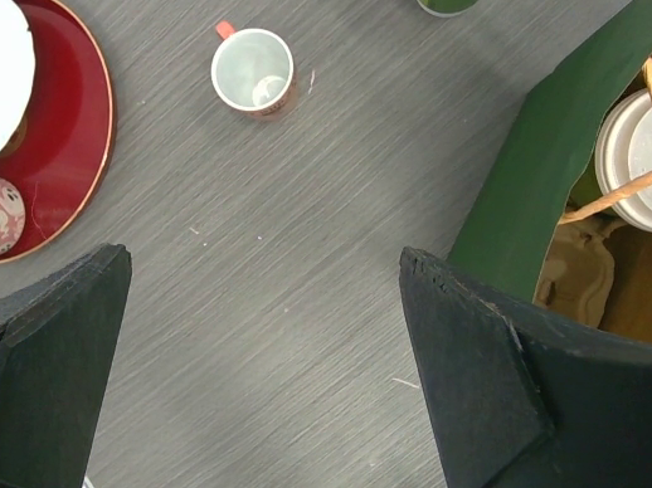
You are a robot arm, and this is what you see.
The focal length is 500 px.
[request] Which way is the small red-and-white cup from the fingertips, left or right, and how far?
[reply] 0.013 metres left
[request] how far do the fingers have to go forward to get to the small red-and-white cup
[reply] About 0.301 metres
